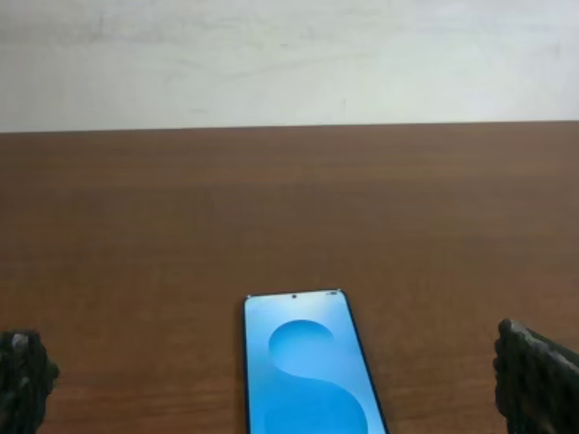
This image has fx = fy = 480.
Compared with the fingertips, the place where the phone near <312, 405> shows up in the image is lower.
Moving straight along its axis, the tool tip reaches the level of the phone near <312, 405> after 12 centimeters.
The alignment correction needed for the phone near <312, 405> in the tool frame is 2 centimeters right and 16 centimeters down.
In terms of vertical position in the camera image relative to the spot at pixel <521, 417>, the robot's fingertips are further up.
